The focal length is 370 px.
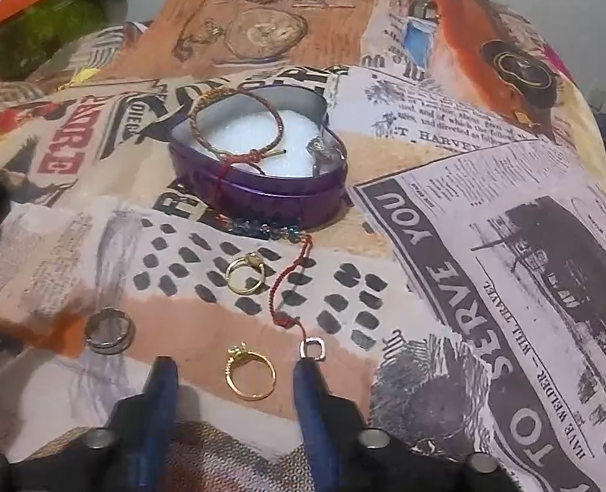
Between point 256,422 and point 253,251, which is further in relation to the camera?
point 253,251

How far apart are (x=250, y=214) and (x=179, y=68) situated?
41.1 cm

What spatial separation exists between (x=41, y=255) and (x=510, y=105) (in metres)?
0.607

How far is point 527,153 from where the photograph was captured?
250 mm

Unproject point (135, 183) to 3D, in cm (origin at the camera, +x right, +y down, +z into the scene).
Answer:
(-10.0, -4.0, 20.7)

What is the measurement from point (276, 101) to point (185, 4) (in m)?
0.512

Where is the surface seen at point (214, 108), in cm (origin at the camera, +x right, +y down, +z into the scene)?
(-5.2, -8.7, 21.6)

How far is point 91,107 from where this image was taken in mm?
292

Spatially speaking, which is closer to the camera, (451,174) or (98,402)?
(98,402)

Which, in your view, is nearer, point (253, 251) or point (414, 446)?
point (414, 446)

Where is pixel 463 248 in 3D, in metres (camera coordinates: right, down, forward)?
(0.086, 0.000, 0.186)

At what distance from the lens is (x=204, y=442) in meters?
0.112

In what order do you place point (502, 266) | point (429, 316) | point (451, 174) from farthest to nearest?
1. point (451, 174)
2. point (502, 266)
3. point (429, 316)

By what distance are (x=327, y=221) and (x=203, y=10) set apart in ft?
1.756

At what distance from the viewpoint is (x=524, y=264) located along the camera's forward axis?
0.177 metres

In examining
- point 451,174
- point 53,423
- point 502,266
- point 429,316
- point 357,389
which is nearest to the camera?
point 53,423

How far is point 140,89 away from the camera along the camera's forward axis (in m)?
0.444

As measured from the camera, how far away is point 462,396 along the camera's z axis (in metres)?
0.132

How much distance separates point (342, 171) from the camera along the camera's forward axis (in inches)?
7.40

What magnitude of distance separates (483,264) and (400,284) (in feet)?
0.166

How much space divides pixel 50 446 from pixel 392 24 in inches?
25.10

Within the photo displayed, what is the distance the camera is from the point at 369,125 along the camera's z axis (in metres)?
0.255

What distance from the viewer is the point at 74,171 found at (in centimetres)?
25.2
